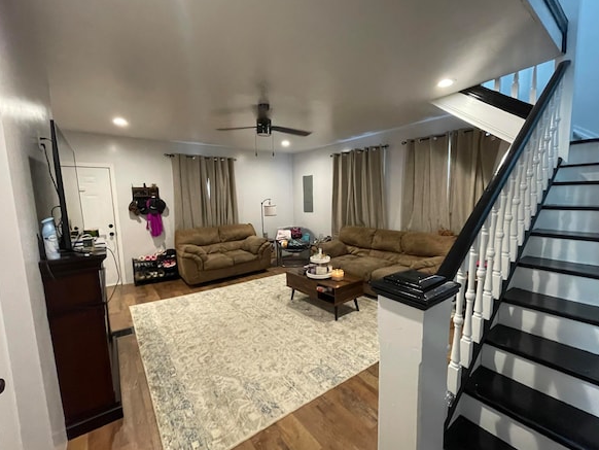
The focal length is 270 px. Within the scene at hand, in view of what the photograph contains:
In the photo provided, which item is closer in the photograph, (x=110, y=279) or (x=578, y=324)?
(x=578, y=324)

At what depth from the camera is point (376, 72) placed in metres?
2.45

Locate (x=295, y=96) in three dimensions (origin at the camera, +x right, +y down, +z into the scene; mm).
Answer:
(-32, -1407, 3009)

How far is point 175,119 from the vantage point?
3844 mm

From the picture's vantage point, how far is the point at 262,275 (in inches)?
207

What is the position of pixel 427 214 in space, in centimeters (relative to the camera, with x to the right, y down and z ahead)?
(205, -16, 427)

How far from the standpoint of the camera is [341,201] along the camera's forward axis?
5.67 meters

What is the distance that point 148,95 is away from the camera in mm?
2927

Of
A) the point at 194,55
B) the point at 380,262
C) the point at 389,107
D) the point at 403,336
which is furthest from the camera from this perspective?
the point at 380,262

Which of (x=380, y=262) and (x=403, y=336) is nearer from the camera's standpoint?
(x=403, y=336)

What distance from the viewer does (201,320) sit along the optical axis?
336cm

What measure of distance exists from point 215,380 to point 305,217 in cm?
489

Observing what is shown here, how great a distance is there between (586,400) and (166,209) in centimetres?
580

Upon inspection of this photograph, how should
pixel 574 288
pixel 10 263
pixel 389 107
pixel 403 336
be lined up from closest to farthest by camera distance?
pixel 403 336, pixel 10 263, pixel 574 288, pixel 389 107

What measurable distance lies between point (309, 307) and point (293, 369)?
4.15 feet

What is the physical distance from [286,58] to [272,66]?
0.62ft

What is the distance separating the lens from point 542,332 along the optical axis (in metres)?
1.41

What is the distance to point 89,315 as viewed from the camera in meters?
1.84

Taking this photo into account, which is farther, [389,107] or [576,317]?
[389,107]

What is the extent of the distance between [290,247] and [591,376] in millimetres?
5027

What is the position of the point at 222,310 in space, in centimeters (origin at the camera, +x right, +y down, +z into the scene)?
(-101, 114, 365)

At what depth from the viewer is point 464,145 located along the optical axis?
3.72 metres

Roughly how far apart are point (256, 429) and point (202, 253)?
3.34 metres
